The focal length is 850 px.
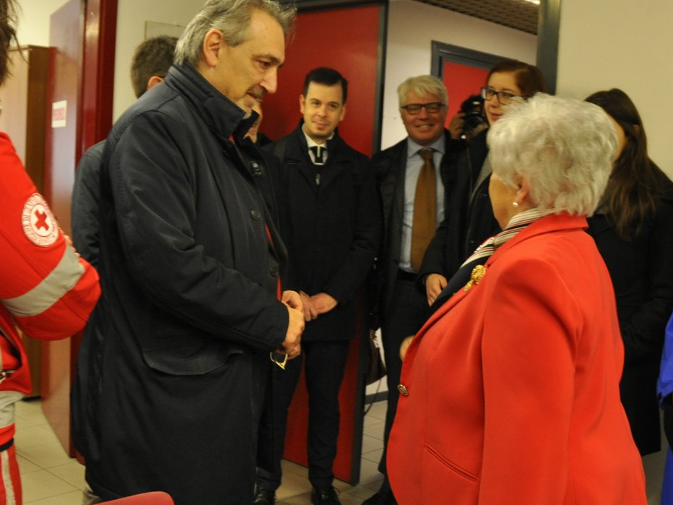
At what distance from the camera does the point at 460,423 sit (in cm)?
163

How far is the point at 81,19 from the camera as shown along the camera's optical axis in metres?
4.16

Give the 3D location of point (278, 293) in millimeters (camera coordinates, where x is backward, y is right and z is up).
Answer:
(-2033, -141, -99)

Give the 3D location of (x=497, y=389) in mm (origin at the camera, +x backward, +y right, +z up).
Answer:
(-1535, 290, -247)

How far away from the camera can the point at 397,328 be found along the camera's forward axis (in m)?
3.69

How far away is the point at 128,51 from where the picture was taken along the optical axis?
13.6 feet

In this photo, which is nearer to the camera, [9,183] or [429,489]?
[9,183]

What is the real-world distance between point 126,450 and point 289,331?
0.44m

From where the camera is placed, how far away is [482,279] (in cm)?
164

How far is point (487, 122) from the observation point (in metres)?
3.75

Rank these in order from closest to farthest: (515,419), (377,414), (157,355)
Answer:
(515,419), (157,355), (377,414)

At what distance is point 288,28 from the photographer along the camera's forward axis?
215cm

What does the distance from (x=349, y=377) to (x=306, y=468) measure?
0.59 m

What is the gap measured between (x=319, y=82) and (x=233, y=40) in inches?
73.2

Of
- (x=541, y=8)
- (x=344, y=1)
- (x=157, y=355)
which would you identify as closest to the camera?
(x=157, y=355)

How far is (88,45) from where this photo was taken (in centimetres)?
411

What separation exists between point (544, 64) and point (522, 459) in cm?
219

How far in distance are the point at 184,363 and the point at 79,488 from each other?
2.25 meters

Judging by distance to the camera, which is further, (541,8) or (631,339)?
(541,8)

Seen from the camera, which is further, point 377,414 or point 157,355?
point 377,414

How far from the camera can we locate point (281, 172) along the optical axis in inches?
145

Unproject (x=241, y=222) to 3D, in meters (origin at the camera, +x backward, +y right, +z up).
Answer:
(-1.90, -0.21, 0.07)

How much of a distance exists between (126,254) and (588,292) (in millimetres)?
932
